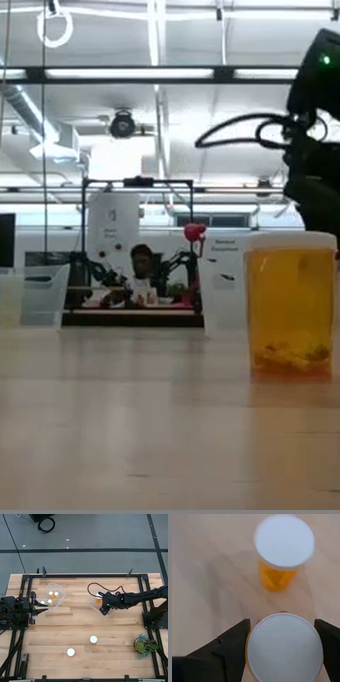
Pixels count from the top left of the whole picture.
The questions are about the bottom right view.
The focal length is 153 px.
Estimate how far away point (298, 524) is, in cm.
11.8
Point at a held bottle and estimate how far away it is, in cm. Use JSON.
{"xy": [285, 647], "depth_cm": 9.0}
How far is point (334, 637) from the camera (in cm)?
7.8
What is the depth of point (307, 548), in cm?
11.3
